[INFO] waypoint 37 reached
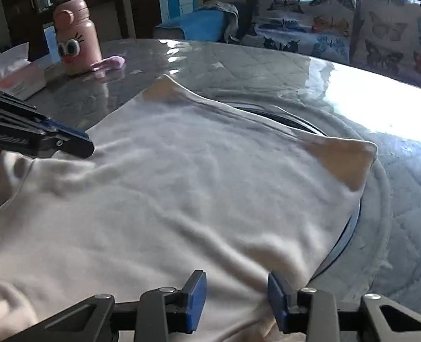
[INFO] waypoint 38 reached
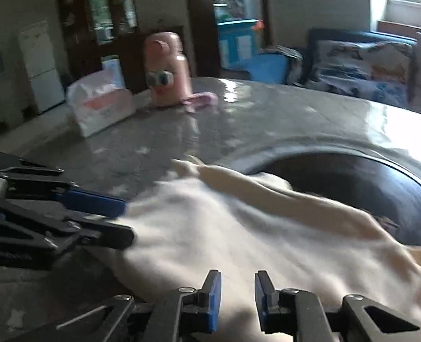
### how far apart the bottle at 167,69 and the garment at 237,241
17.2 inches

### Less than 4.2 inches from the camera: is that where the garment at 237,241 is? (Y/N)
N

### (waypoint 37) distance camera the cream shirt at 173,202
9.2 inches

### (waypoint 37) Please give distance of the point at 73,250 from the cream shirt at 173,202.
3.5 inches

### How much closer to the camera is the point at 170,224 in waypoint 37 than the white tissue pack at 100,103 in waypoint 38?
12.5 inches

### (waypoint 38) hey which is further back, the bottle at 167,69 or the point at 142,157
the bottle at 167,69

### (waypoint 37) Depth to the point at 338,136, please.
11.5 inches

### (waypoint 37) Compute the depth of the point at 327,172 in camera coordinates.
9.6 inches

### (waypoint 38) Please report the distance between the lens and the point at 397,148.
13.5 inches

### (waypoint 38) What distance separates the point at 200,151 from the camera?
15.7 inches

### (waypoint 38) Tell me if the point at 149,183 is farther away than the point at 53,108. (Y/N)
N

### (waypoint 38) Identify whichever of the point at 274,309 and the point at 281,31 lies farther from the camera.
the point at 281,31

